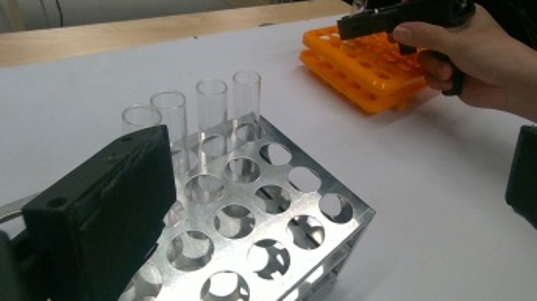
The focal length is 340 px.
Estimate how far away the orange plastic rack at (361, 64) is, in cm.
39.9
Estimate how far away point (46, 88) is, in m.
0.295
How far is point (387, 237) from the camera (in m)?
0.261
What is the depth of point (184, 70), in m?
0.363
